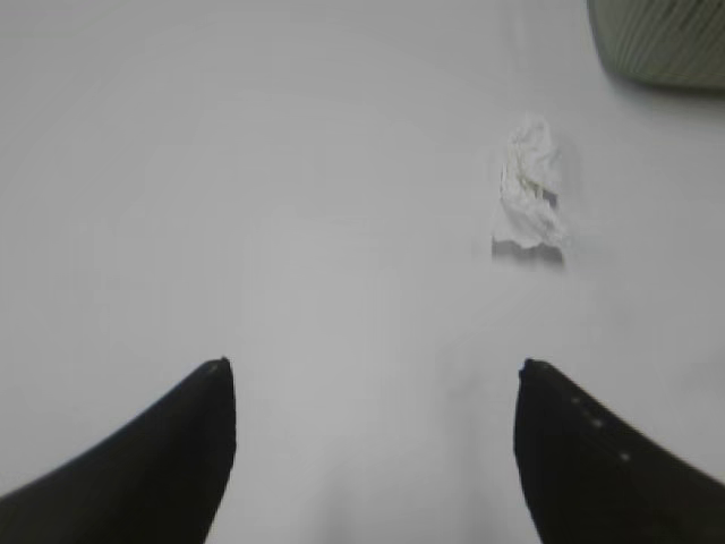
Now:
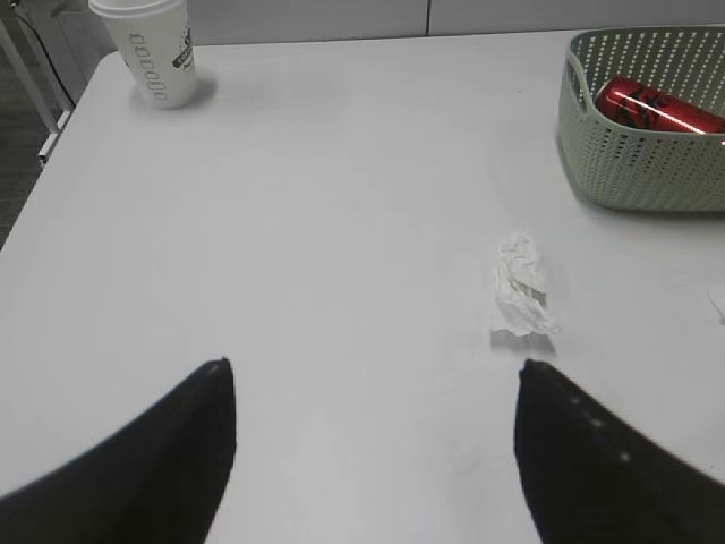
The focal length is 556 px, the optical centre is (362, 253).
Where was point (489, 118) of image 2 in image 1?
out of view
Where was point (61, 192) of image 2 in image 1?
out of view
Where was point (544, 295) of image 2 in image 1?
[556, 196]
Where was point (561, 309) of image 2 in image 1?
[575, 211]
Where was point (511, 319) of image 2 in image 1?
[518, 227]
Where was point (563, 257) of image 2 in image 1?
[582, 146]
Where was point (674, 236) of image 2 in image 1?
[711, 118]
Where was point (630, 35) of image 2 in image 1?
out of view
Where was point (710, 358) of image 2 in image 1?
out of view
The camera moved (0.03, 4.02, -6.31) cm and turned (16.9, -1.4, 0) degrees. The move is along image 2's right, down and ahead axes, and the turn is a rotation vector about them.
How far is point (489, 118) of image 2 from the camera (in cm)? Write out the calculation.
Match in image 1: out of view, so can't triangulate
Depth ≈ 60.6 cm
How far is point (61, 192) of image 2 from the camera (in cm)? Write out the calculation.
Match in image 1: out of view, so can't triangulate
Depth ≈ 52.9 cm
